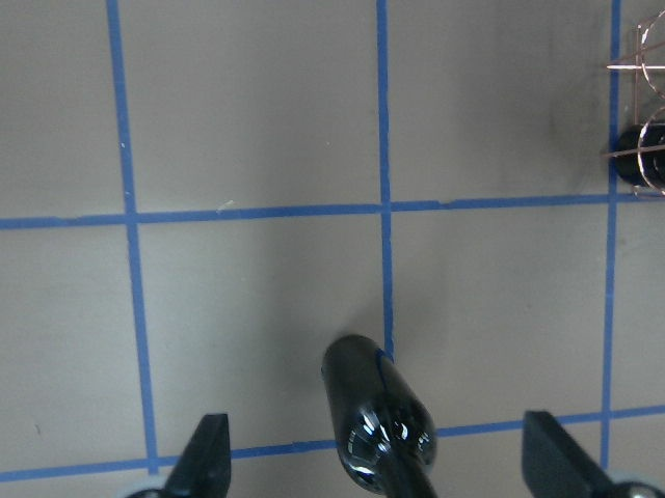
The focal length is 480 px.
The surface at (x=135, y=377) sits 460 millimeters from the camera.
The 3D distance between the surface at (x=135, y=377) and the surface at (x=43, y=211) comes to 175 millimeters.
The surface at (x=521, y=71) and the surface at (x=210, y=208) sit about 332 millimeters from each other.
